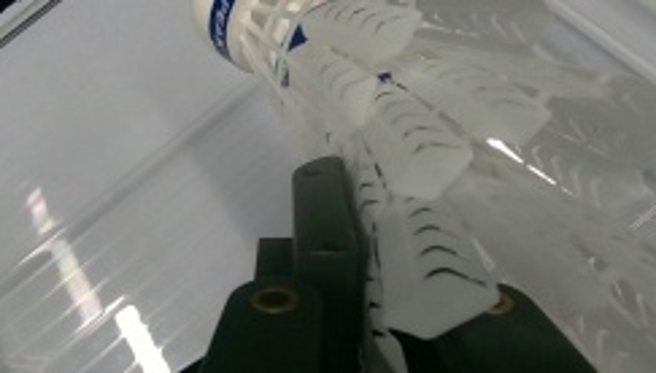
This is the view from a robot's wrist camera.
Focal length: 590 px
Of the surface at (106, 344) and the surface at (457, 360), which has the smaller depth? Answer: surface at (457, 360)
How far does the surface at (9, 363) lie from the point of view of this shot? Answer in inches. No need to be exact. Digits only. Answer: 8
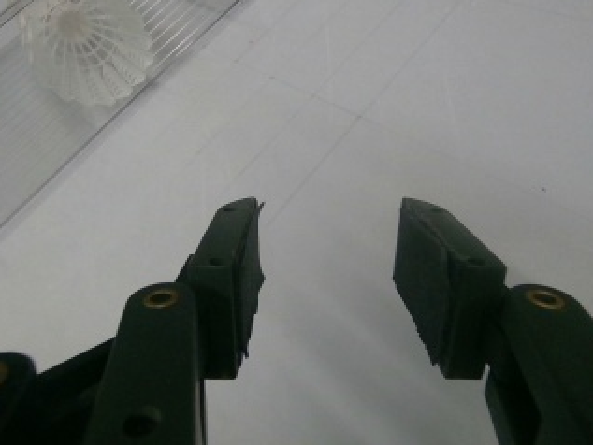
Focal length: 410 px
Of the shuttlecock at pixel (88, 45) and the surface at (144, 316), which has the smaller depth? Answer: surface at (144, 316)
How far does the surface at (49, 270) lie from the point of view of this shot? Answer in inches. No need to be exact. Digits only. Answer: 8
